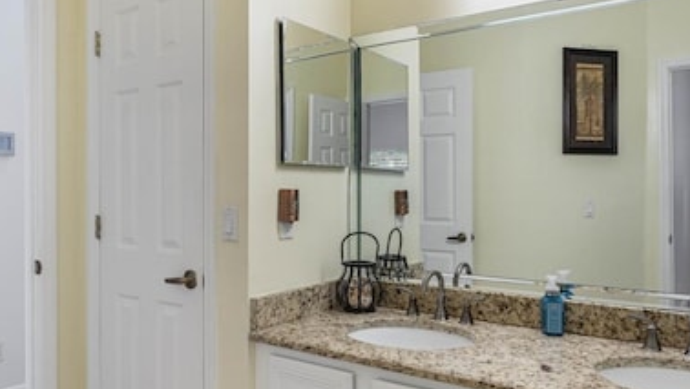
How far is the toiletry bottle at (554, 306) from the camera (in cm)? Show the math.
Opposite edges: (552, 275), (552, 337)
True size: about 19.4 cm
Size in pixels = 337 - 275 = 62 px
Focal length: about 570 px
Distance from the camera = focal length * true size / size in pixels = 570 * 19.4 / 62 = 178.4 cm
